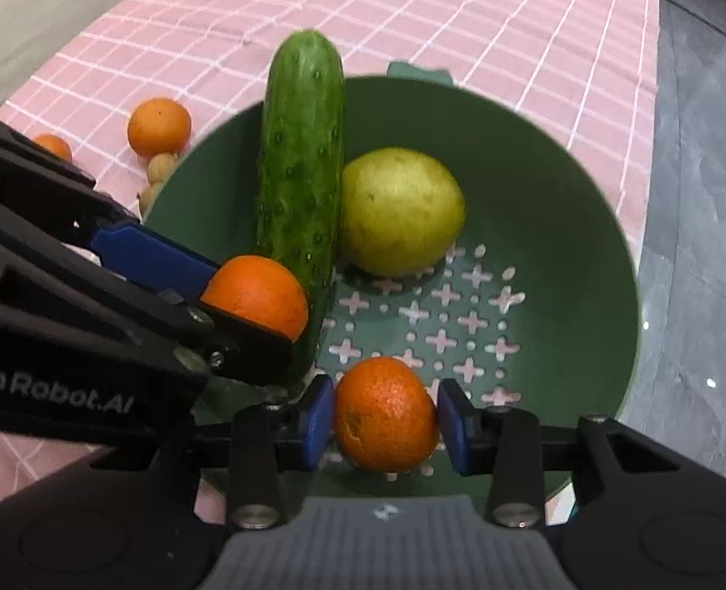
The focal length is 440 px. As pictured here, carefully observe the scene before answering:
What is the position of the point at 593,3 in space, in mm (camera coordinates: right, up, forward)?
(271, 348, 394)

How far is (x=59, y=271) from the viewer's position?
6.8 centimetres

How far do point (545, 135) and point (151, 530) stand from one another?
19.8cm

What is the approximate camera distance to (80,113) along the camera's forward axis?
300 mm

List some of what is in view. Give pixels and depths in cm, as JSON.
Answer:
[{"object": "cucumber", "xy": [301, 167], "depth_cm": 16.3}]

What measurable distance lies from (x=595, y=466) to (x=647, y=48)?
50.0cm

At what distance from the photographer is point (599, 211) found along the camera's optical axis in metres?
0.166

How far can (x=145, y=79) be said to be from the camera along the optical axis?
312mm

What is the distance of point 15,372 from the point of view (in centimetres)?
4.7

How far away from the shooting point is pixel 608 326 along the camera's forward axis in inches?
6.14

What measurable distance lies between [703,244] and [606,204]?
0.852 metres

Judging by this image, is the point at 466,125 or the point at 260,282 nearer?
the point at 260,282

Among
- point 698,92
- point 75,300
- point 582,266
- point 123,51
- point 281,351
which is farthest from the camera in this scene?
point 698,92

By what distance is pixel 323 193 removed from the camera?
170mm

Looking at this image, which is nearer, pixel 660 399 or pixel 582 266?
pixel 582 266

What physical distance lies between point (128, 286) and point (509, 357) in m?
0.184

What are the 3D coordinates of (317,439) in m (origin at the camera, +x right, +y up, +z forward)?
(-0.011, -0.035, 0.103)

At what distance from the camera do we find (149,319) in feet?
0.261
